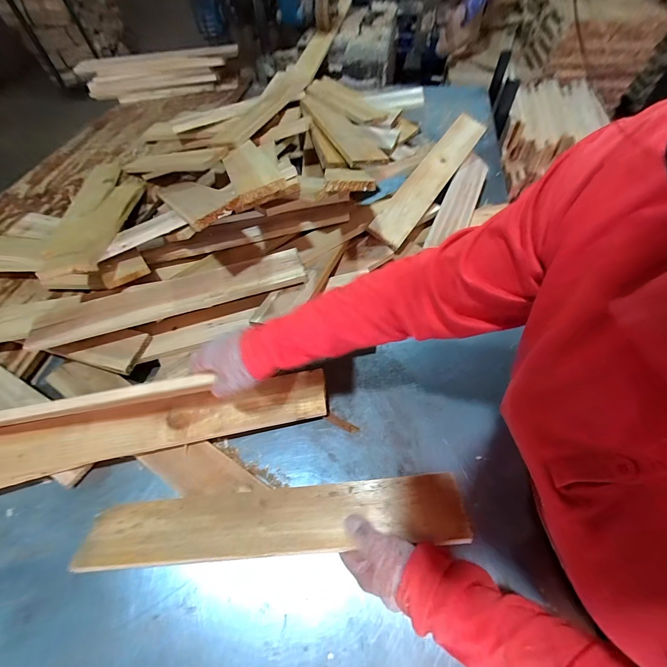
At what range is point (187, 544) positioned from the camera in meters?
0.407

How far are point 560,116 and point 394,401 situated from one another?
4.371 ft

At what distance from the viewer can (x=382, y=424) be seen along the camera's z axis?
1.759 feet

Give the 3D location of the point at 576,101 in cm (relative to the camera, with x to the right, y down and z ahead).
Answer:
(91.0, -86.7, 120.4)

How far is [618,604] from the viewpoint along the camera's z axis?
7.17 inches

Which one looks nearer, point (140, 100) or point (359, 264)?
point (359, 264)

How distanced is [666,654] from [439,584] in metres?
0.173

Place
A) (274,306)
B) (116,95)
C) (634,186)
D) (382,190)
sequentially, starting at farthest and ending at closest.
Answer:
(116,95) > (382,190) > (274,306) > (634,186)

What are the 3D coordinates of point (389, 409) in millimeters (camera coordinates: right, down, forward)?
(96, 130, 549)

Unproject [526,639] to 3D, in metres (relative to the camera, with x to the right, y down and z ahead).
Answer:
(0.163, 0.258, 0.271)

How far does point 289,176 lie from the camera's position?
2.026ft

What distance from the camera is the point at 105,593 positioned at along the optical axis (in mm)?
423

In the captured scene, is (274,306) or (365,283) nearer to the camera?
(365,283)

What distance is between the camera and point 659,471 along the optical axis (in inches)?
6.77

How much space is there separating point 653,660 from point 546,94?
1.746 meters

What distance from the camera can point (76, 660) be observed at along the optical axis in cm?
38.8

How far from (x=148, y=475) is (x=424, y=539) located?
42.1 centimetres

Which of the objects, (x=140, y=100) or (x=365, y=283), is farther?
(x=140, y=100)

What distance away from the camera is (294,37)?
4.086 ft

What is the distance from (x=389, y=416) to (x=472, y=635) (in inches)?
11.51

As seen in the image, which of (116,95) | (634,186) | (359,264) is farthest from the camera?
(116,95)

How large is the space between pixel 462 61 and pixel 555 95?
122.3 centimetres

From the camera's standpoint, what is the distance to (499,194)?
3.007 ft
